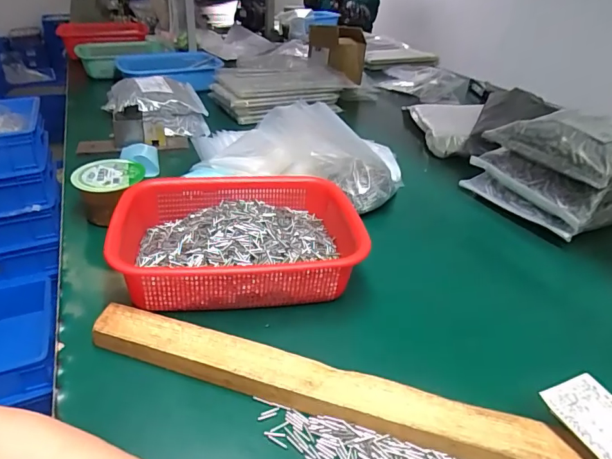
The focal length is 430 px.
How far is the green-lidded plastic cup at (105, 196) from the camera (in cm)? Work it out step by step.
Edges: (69, 177), (144, 177)
Real span ≈ 10.9 cm
Span in pixels = 144 - 69 = 75 px
Distance = focal length · real span / span in pixels = 430 · 10.9 / 75 = 62.5 cm
